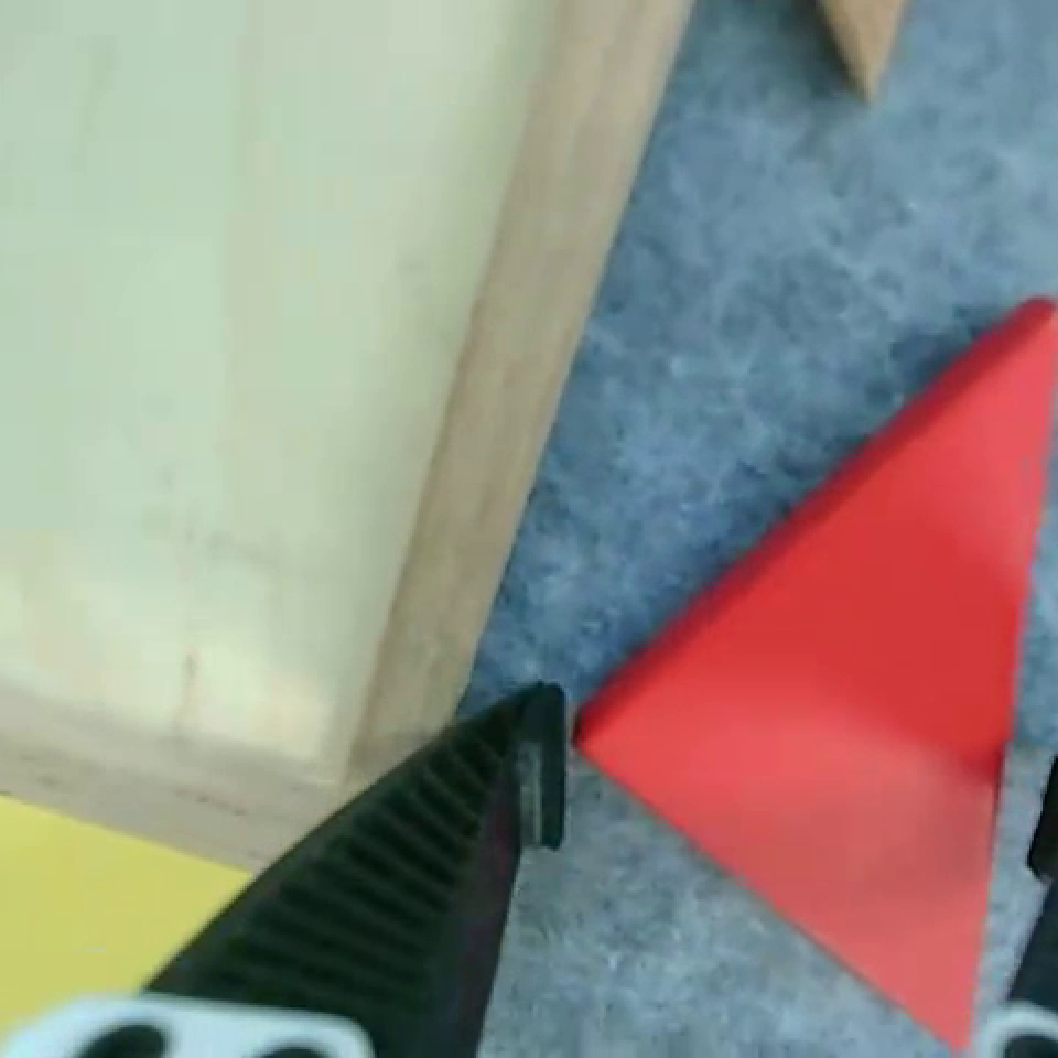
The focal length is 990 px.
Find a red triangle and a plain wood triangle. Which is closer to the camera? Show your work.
Red triangle: at (812, 721), depth ≈ 11.1 cm
Plain wood triangle: at (876, 38), depth ≈ 8.5 cm
Depths: 8.5 < 11.1
Closer to the camera: plain wood triangle
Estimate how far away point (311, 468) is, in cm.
10.7
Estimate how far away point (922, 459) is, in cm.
9.8
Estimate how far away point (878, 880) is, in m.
0.118
